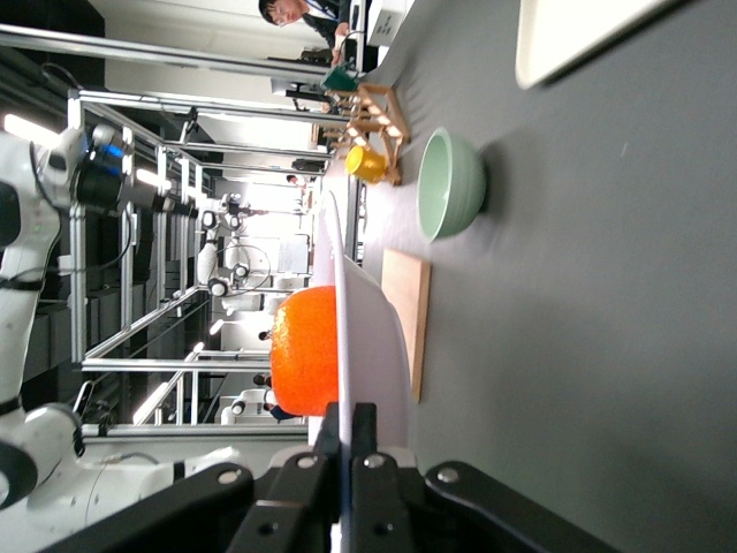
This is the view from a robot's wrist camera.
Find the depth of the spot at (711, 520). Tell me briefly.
The spot at (711, 520) appears at a camera distance of 224 mm.

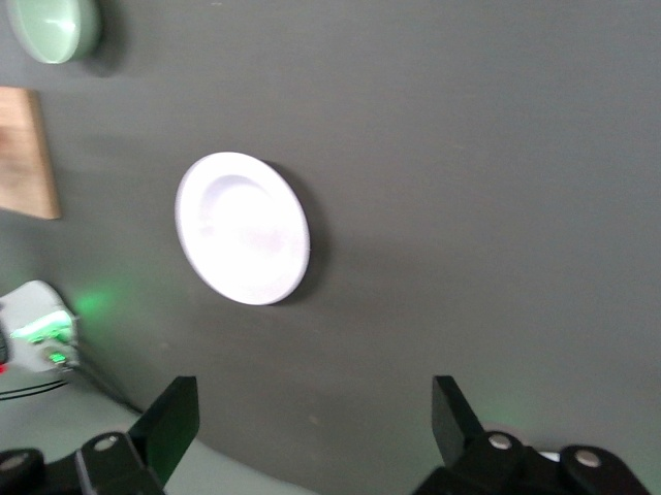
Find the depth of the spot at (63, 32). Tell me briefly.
The spot at (63, 32) appears at a camera distance of 601 mm.

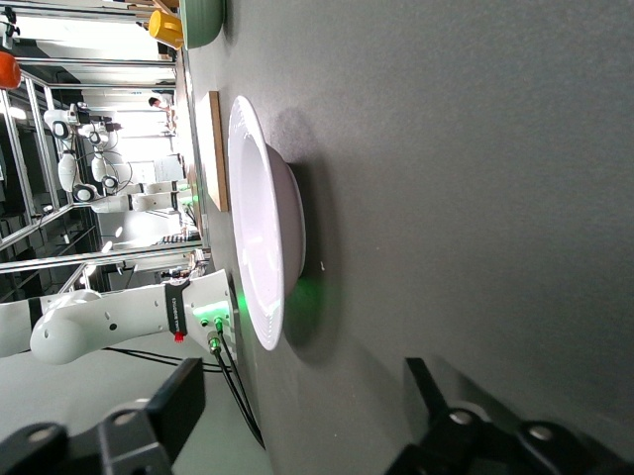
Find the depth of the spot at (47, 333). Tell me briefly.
The spot at (47, 333) appears at a camera distance of 689 mm.

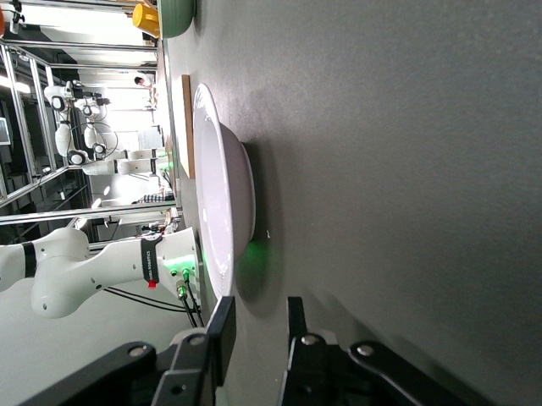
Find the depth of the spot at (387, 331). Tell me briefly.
The spot at (387, 331) appears at a camera distance of 131 mm.

